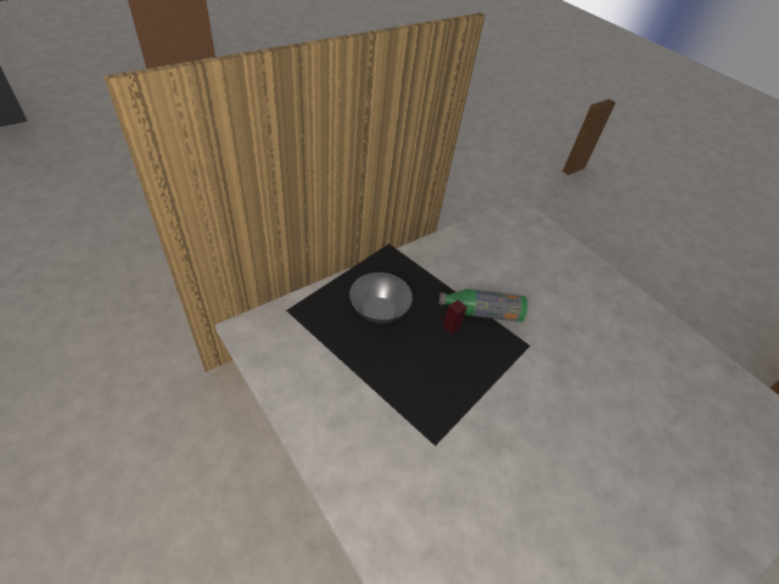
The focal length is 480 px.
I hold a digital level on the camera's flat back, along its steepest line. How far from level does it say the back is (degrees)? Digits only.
42

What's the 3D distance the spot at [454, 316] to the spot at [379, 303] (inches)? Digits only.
7.8

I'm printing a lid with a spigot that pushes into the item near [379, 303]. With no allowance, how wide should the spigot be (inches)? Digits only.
5.9

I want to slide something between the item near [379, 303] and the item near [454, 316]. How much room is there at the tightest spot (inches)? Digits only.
3.4

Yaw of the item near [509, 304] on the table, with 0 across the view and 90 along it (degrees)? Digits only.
5

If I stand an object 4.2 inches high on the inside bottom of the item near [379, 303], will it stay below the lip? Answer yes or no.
no

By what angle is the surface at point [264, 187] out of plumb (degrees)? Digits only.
0

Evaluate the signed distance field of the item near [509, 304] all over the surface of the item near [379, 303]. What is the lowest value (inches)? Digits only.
3.1

